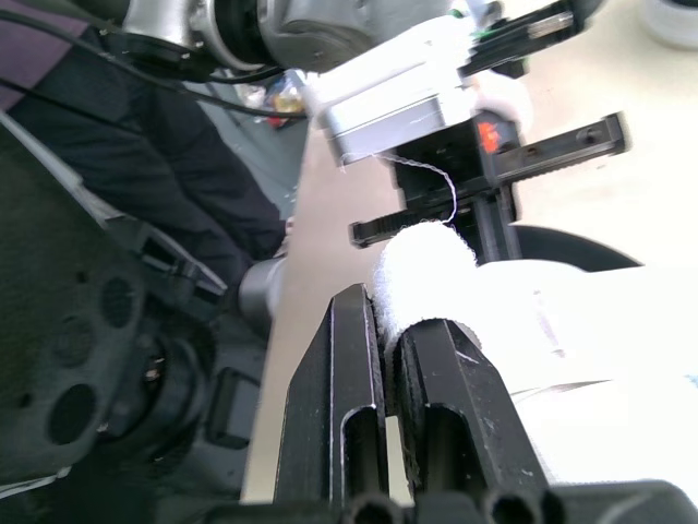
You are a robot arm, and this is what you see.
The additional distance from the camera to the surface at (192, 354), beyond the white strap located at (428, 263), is 24.8 cm.
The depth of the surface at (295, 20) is 19.8 cm.
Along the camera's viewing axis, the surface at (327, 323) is 7.6 cm out.
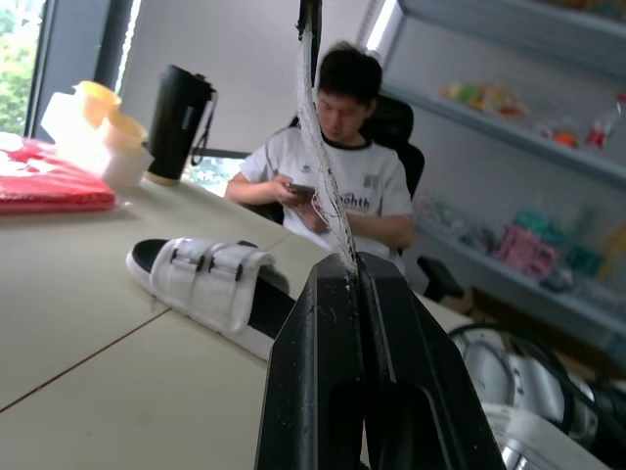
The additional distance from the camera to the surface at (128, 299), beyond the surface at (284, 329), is 27.3 cm.
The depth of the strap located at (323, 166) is 8.1 cm.
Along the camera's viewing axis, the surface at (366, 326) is 6.8 cm out.
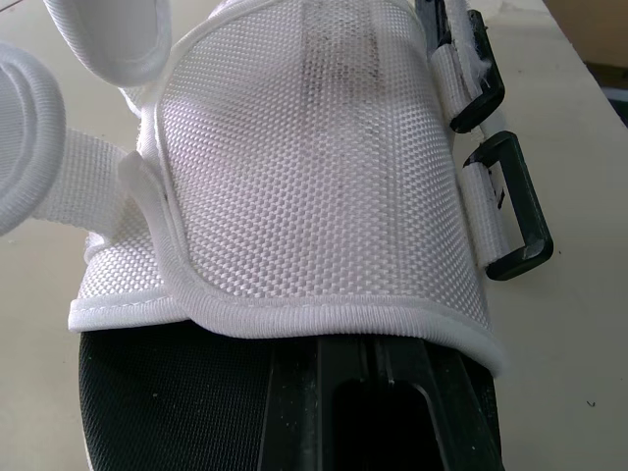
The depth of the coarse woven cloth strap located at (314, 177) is 7.6 cm.
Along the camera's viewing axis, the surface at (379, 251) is 6.8 cm out.
